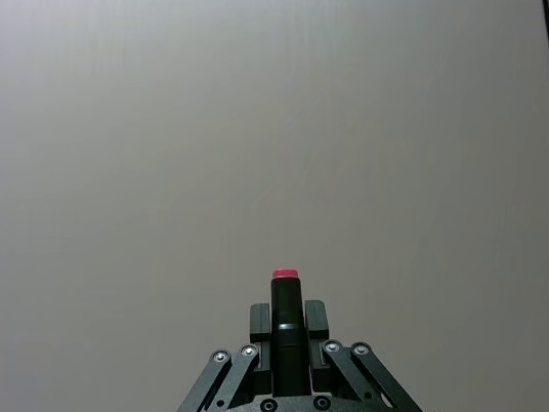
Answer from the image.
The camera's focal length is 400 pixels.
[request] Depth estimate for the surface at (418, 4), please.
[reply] 31.9 centimeters from the camera.
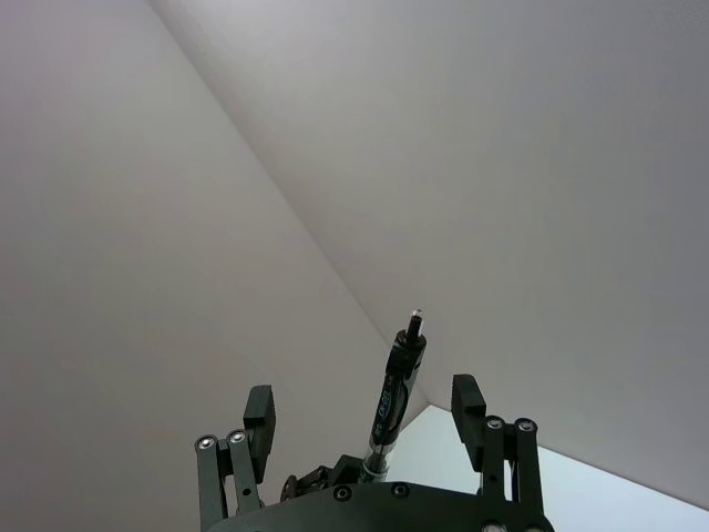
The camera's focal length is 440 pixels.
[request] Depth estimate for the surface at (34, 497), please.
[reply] 63.3 centimeters from the camera.
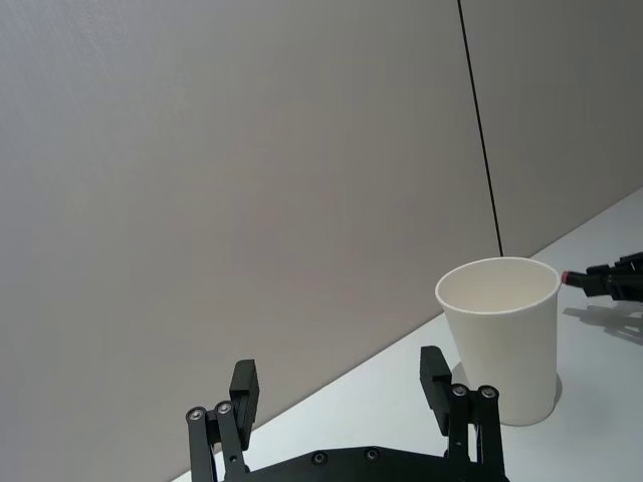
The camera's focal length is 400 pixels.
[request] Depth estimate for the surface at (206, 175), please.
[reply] 33.5 centimeters from the camera.
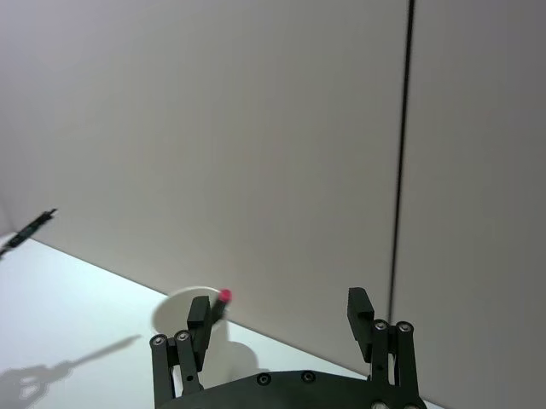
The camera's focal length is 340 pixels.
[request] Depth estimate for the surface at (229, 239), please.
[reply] 45.1 centimeters from the camera.
